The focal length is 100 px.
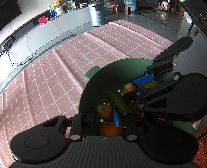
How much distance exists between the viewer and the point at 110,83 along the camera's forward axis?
0.647 feet

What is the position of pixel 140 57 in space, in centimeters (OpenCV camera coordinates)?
(11.7, -9.5, 28.9)

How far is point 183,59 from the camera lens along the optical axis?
3.38 inches

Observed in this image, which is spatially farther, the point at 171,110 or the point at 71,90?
the point at 71,90

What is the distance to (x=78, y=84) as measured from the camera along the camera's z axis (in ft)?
0.816

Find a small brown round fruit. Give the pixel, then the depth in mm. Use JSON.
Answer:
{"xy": [104, 111], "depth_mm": 146}

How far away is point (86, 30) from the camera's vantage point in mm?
1271

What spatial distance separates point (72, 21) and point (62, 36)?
0.315 m

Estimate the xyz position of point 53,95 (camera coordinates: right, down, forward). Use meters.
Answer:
(-0.139, 0.025, 0.243)

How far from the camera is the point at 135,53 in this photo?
300 mm

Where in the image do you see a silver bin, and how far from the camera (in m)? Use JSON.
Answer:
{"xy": [96, 13], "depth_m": 1.111}

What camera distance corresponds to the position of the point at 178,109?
0.061 metres

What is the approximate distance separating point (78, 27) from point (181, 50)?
167.5 centimetres

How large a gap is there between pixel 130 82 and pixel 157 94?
3.35 inches

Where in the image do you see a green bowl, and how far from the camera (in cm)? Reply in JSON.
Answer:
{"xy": [116, 72], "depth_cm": 18.9}

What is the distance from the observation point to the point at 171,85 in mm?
85

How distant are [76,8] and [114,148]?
1828mm

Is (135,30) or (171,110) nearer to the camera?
(171,110)

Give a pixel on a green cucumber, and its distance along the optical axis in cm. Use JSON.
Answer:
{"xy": [119, 102], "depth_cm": 18.2}

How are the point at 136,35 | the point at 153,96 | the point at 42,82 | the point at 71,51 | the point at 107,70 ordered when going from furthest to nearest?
the point at 136,35
the point at 71,51
the point at 42,82
the point at 107,70
the point at 153,96

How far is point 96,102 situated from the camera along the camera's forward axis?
179mm
